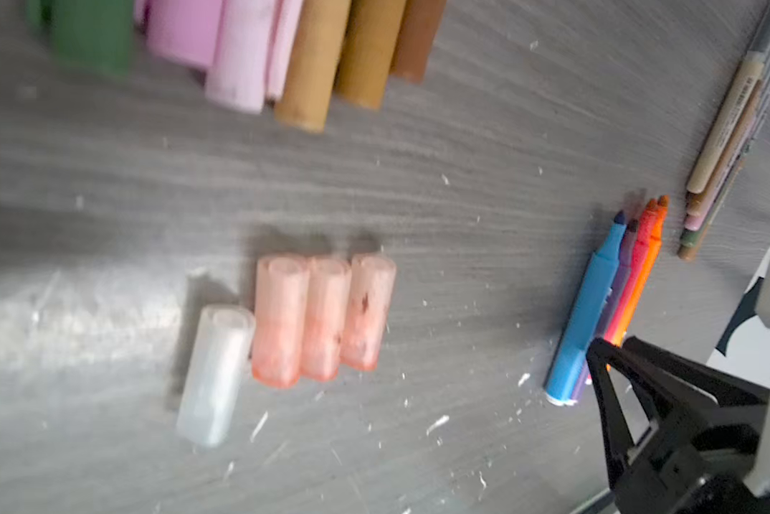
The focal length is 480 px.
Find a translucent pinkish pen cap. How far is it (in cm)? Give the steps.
Pixel: (371, 267)
Edges: (361, 370), (375, 253)
Size in pixels = √((375 - 361)² + (370 - 253)²) = 118 px
Actual size ≈ 3.9 cm
Distance from the camera = focal length · actual size / size in pixels = 480 · 3.9 / 118 = 15.9 cm
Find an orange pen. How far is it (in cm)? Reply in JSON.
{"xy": [658, 207], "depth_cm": 29.5}
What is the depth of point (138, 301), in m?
0.12
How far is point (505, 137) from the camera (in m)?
0.19
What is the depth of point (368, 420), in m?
0.21
